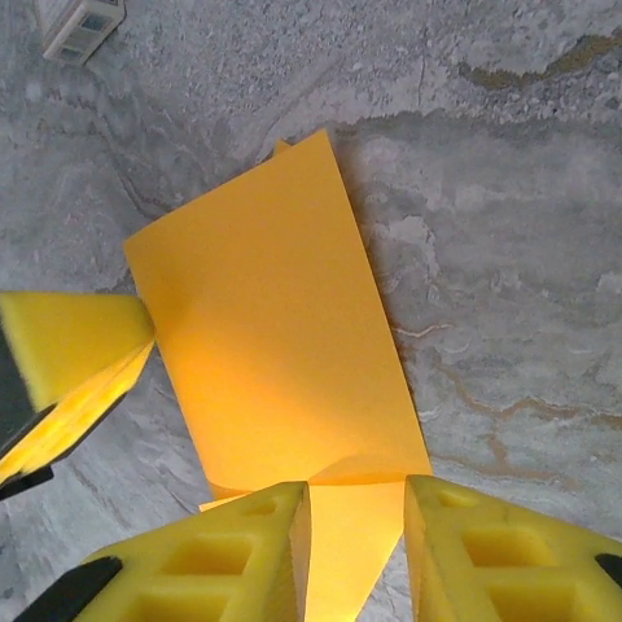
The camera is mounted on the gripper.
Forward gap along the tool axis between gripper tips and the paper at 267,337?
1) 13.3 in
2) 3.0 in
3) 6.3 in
2
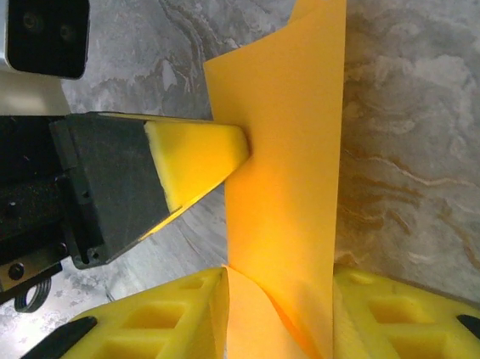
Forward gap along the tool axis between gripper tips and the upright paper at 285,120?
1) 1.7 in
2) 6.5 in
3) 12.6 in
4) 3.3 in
1
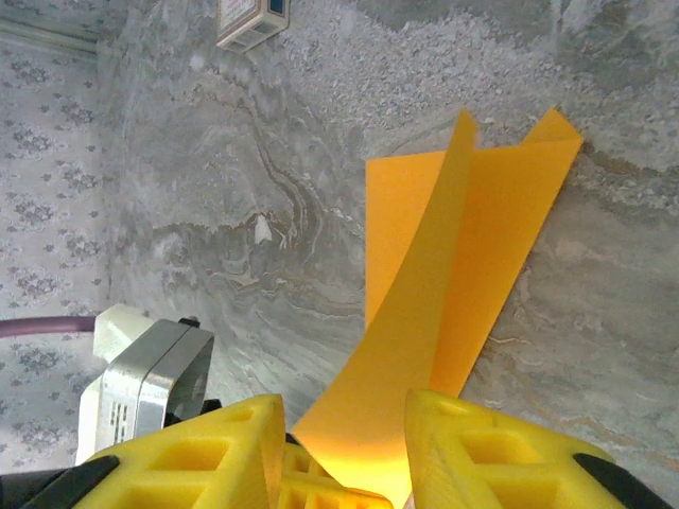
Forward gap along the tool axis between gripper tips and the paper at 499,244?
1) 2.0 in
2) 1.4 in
1
